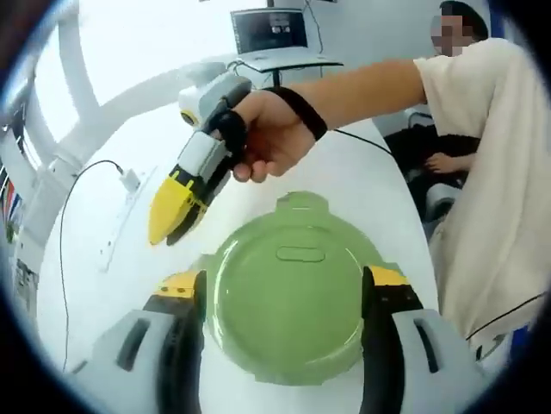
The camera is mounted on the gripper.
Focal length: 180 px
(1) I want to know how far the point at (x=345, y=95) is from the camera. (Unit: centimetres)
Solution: 17.5
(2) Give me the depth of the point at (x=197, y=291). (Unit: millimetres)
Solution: 88
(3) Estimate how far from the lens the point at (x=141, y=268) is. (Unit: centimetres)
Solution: 21.9
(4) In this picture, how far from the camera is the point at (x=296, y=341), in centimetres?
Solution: 11.1
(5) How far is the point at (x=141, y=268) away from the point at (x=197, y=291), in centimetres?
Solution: 23.5
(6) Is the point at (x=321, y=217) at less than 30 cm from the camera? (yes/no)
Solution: Yes.
